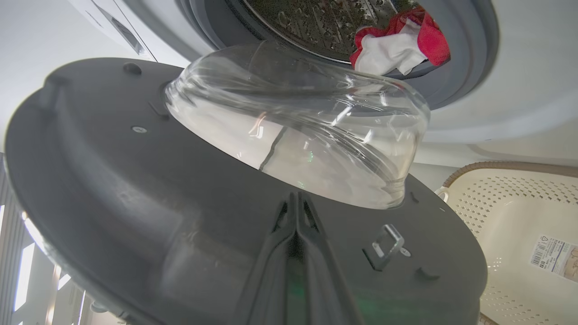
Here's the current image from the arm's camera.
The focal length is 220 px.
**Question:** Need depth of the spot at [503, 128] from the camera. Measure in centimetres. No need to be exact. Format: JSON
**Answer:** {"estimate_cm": 30}

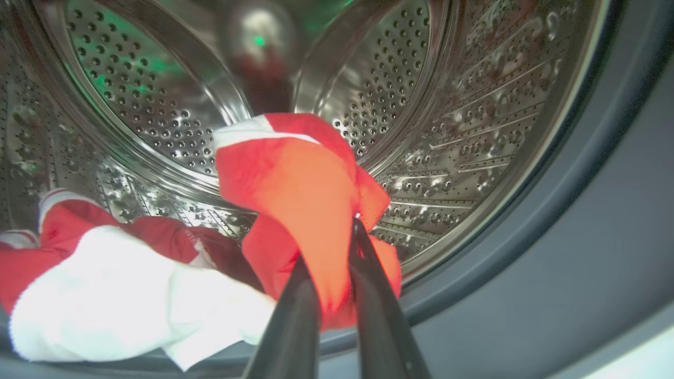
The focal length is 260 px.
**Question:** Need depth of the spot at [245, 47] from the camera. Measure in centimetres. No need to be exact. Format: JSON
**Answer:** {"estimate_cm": 31}

